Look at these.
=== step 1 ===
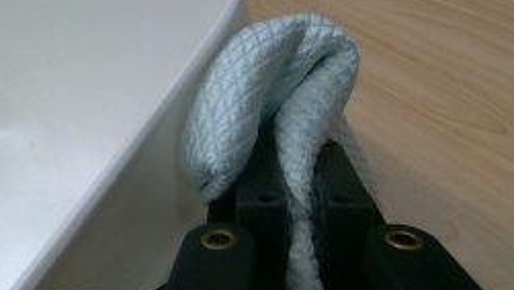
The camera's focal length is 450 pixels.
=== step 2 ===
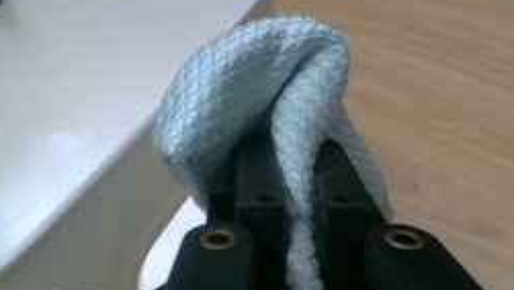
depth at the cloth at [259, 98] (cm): 10
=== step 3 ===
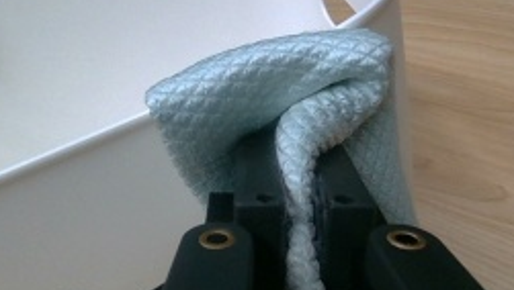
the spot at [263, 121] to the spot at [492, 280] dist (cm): 16
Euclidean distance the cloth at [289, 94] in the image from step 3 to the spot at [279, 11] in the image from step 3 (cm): 17
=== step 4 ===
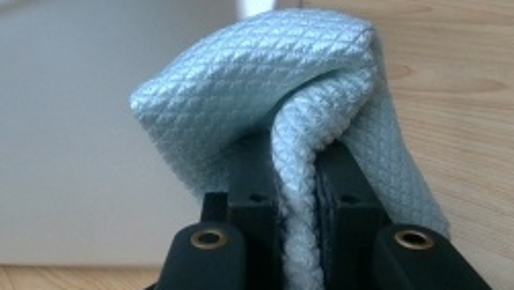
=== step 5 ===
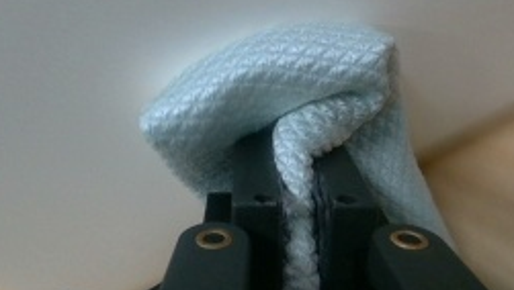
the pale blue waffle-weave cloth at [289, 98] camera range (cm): 9
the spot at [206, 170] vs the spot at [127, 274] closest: spot at [206, 170]
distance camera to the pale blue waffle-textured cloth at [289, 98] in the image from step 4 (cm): 10
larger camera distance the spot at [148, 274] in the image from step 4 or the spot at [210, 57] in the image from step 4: spot at [148, 274] in the image from step 4
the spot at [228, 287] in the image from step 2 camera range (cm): 6
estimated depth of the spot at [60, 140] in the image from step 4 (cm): 16
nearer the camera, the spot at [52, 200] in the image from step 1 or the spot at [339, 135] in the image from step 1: spot at [339, 135] in the image from step 1
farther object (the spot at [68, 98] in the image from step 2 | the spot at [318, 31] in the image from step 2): spot at [68, 98] in the image from step 2
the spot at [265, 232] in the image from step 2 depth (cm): 8
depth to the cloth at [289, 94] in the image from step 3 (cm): 9
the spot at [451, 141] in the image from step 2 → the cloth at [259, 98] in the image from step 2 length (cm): 22
